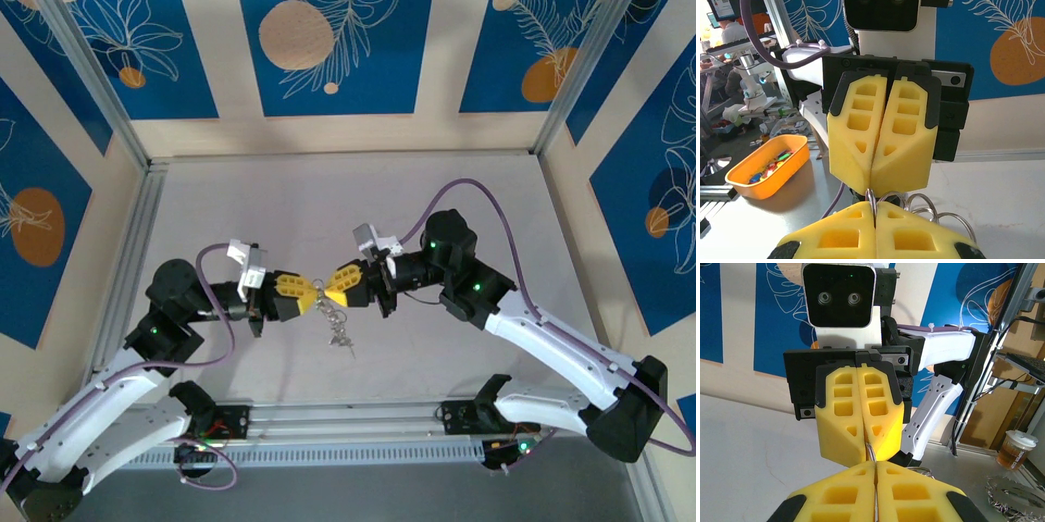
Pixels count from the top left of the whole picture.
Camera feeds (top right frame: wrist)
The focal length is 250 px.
Compute the depth of the surface at (849,224) in camera coordinates. -> 7.3 centimetres
How far back from the lens is the surface at (880,193)? -> 10.2 centimetres
I want to know how far the surface at (818,151) is from the camera. -> 83.9 centimetres
What's the camera's distance to the surface at (864,223)? -> 7.4 centimetres
Is the surface at (734,155) further away from the camera than the surface at (888,10)? True or false? -> true
Can you tell how far the surface at (1002,146) is from the camera? -> 71.6 centimetres
